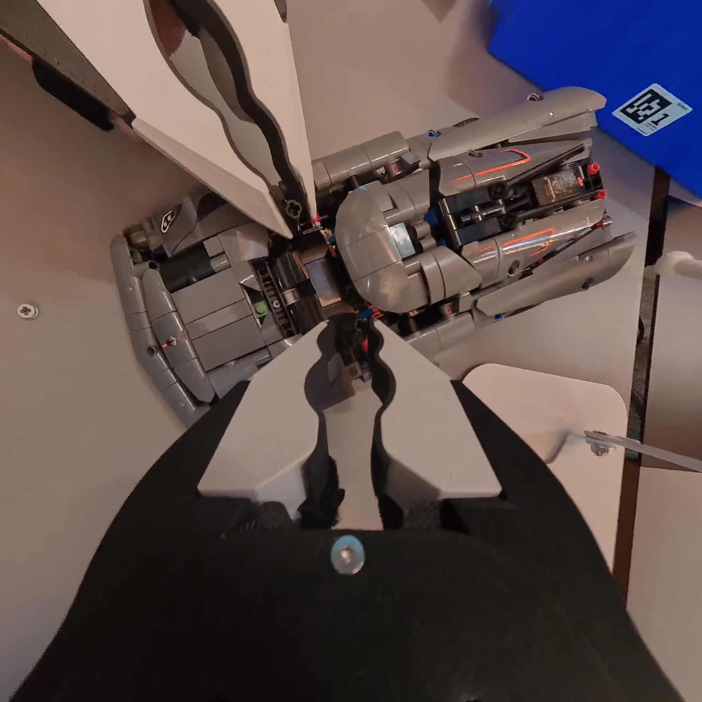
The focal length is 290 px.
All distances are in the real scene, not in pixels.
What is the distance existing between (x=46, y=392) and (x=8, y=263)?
72 mm

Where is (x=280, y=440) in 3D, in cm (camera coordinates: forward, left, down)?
(7.4, 1.8, 2.3)

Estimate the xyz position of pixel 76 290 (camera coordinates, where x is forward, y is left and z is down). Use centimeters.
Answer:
(16.8, 15.6, -3.4)

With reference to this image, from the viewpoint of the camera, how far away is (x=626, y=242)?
0.568 feet

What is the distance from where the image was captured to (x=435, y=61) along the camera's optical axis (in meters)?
0.22

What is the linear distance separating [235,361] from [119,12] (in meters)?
0.12

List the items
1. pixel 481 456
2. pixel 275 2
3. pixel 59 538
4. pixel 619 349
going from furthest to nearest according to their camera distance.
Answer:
pixel 619 349 → pixel 59 538 → pixel 275 2 → pixel 481 456

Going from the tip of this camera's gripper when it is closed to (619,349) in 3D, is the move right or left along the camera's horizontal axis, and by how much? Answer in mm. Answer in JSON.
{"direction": "right", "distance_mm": 238}

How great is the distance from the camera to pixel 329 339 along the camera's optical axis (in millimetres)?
120

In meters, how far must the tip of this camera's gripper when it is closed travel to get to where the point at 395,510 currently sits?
0.14

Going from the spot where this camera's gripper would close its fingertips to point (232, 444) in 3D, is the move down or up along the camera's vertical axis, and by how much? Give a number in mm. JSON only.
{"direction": "down", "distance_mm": 38}

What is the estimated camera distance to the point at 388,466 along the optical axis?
0.232 feet

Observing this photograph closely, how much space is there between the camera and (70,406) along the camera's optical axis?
0.545 feet

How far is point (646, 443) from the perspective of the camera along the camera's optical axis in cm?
26.7

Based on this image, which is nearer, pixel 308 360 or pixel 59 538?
pixel 308 360

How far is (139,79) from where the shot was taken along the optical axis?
9.1 centimetres

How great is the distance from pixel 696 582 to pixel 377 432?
42.6 centimetres

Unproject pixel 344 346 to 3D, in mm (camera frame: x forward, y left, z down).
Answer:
(152, 3, -2)

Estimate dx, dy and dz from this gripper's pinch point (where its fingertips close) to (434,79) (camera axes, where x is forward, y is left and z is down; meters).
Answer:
(0.070, -0.063, -0.190)

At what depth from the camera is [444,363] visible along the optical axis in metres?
0.22

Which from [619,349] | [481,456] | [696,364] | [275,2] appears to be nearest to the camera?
[481,456]

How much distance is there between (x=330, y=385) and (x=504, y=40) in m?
0.29

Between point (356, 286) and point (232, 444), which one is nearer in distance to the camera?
point (232, 444)

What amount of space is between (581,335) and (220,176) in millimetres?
289

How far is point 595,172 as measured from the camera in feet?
0.57

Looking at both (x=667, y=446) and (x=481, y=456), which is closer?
(x=481, y=456)

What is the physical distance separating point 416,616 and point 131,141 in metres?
0.25
